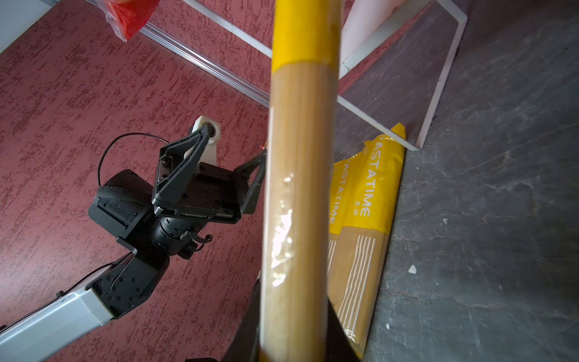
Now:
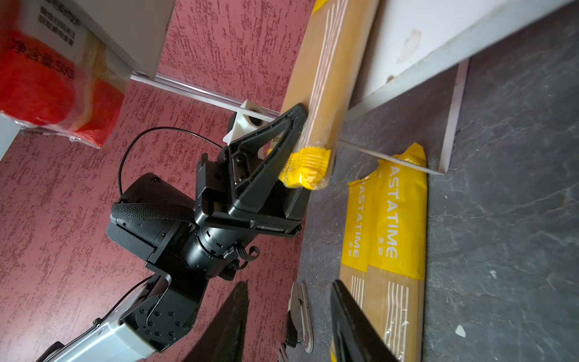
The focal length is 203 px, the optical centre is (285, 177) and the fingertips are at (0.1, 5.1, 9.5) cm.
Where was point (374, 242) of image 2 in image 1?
[351, 206]
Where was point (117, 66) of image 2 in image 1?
out of view
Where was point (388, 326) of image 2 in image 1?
[352, 271]
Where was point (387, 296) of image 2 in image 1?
[356, 247]
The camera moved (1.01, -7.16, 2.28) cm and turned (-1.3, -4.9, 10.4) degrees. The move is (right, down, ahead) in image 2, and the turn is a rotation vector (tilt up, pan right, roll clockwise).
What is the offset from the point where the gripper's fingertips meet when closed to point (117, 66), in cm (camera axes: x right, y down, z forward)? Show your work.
In image 1: out of view, so can't triangulate
Estimated depth: about 15.5 cm
Right of the camera: about -12.9 cm
Down from the camera: about -7.9 cm
From the fingertips = (right, down, depth) - fingertips = (-12.9, -7.9, 15.5) - (0.1, 5.1, 9.5) = (-13.0, -13.0, 6.0) cm
Between the fingers? no
